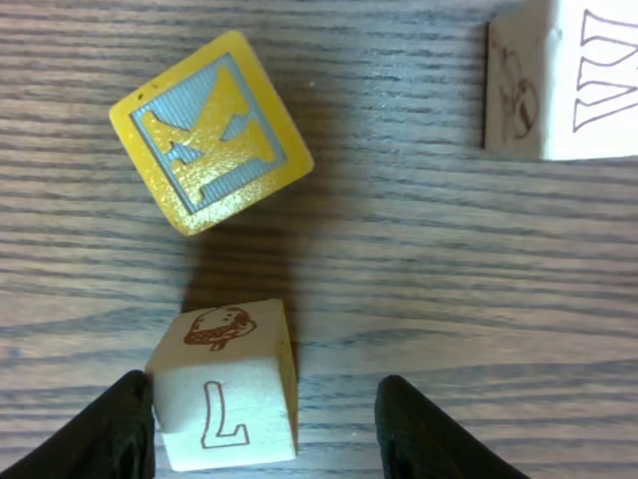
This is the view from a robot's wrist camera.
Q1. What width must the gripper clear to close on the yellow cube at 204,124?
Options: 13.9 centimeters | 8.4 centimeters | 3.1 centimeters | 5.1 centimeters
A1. 3.1 centimeters

